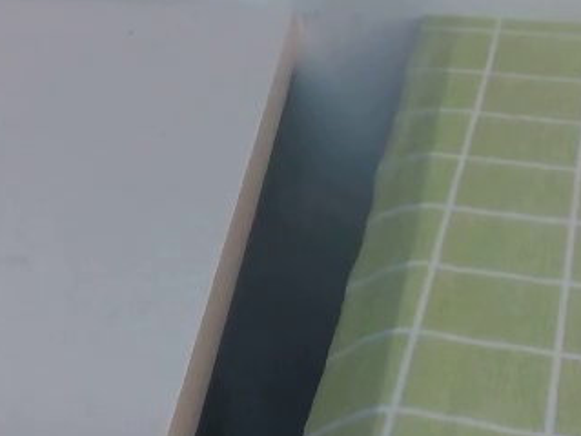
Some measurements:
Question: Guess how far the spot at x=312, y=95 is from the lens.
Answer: Roughly 0.649 meters

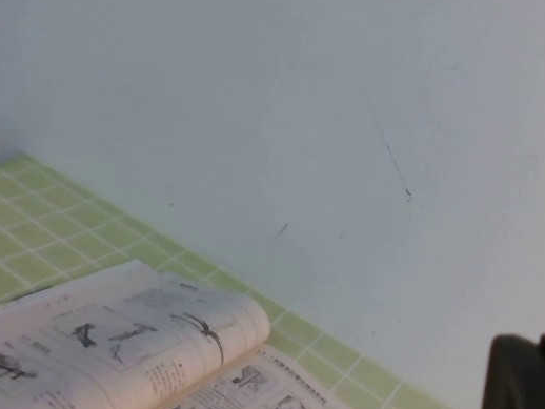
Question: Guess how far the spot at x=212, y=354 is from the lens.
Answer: Roughly 0.565 meters

